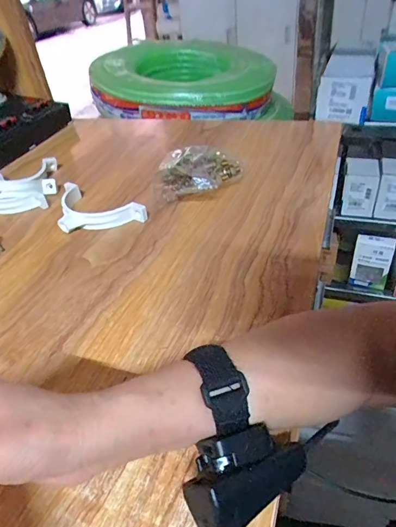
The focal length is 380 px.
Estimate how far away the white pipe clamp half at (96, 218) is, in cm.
52.7
